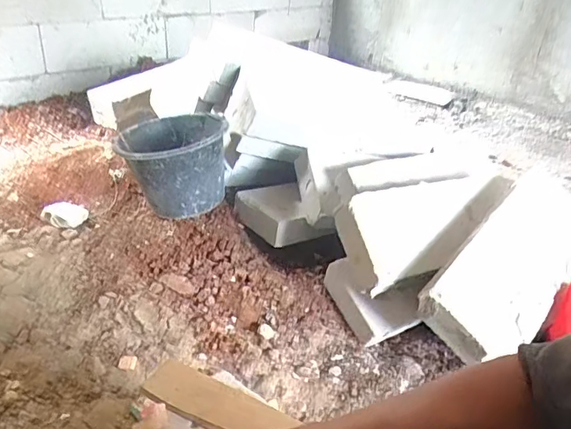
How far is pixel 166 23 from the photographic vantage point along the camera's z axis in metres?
2.247

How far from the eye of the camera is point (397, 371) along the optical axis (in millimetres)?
977

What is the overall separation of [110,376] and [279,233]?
49.3 cm

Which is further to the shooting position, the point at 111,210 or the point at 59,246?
the point at 111,210

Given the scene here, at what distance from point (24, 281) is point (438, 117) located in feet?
6.646

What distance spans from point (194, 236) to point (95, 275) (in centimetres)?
24.4

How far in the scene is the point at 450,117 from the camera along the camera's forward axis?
8.081ft

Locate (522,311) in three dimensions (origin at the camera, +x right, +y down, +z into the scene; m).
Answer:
(0.476, 0.194, 0.945)

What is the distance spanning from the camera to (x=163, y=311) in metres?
1.044

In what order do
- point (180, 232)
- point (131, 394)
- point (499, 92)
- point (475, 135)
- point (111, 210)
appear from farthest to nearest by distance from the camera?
point (499, 92), point (475, 135), point (111, 210), point (180, 232), point (131, 394)

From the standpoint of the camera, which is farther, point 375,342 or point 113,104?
point 113,104

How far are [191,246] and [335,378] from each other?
451 millimetres

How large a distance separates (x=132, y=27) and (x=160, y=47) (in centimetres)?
15.3

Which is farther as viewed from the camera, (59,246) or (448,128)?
(448,128)

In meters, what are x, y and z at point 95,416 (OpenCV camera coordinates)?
(-0.355, 0.377, 0.878)

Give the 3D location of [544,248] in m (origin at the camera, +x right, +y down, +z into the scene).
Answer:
(0.742, 0.097, 1.348)

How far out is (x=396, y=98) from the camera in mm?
2625

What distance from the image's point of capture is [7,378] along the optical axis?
3.054 feet

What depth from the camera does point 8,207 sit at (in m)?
1.360

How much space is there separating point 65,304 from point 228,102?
68.1 centimetres

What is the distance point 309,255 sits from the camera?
1.296m

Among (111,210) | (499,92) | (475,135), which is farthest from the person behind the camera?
(499,92)

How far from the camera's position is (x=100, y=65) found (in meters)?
2.149
